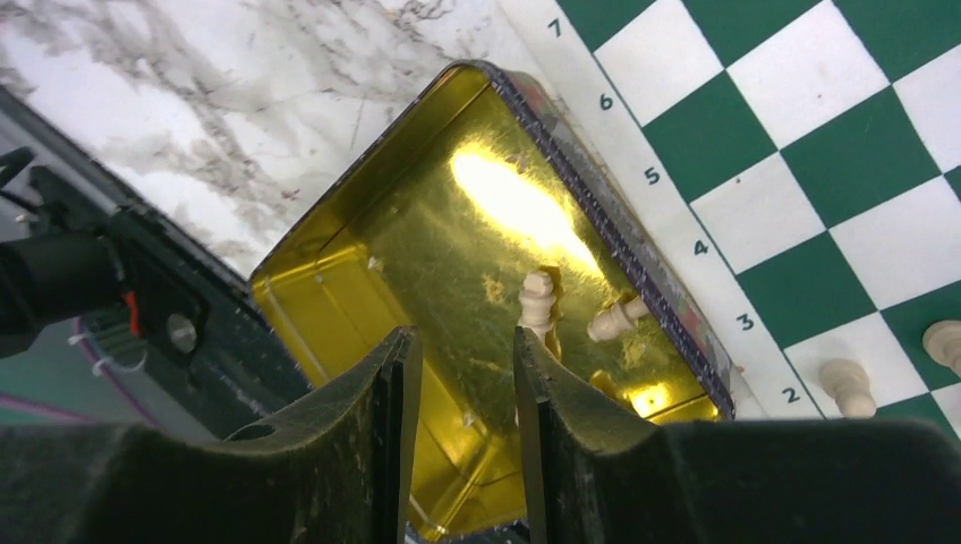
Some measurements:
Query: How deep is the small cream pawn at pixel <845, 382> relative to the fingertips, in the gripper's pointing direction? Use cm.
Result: About 0.5 cm, forward only.
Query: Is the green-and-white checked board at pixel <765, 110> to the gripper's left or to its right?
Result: Right!
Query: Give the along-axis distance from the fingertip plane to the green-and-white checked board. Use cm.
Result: The green-and-white checked board is 8.3 cm ahead.
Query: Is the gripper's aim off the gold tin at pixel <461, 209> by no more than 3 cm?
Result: no
